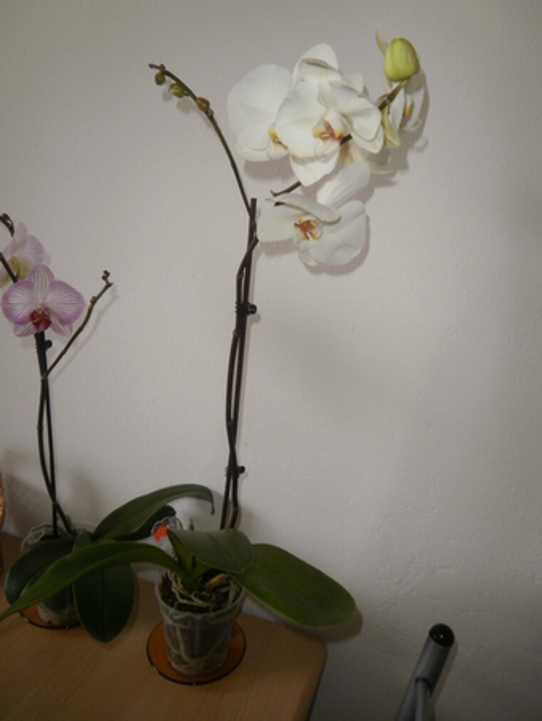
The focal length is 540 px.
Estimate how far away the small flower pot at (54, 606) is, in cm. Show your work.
Opposite edges: (34, 527), (57, 629)
True size ≈ 15.7 cm
Size in pixels = √((57 − 34)² + (629 − 527)²) = 105 px
Depth = focal length × true size / size in pixels = 540 × 15.7 / 105 = 80.7 cm
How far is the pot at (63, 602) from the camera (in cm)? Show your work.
Opposite edges: (33, 528), (56, 629)
True size ≈ 15.5 cm
Size in pixels = √((56 − 33)² + (629 − 528)²) = 104 px
Depth = focal length × true size / size in pixels = 540 × 15.5 / 104 = 80.5 cm
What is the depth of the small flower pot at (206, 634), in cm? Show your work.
Opposite edges: (159, 582), (215, 670)
True size ≈ 14.0 cm
Size in pixels = √((215 − 159)² + (670 − 582)²) = 104 px
Depth = focal length × true size / size in pixels = 540 × 14.0 / 104 = 72.7 cm
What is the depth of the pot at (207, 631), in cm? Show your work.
Opposite edges: (242, 590), (174, 668)
True size ≈ 13.9 cm
Size in pixels = √((242 − 174)² + (668 − 590)²) = 103 px
Depth = focal length × true size / size in pixels = 540 × 13.9 / 103 = 72.9 cm
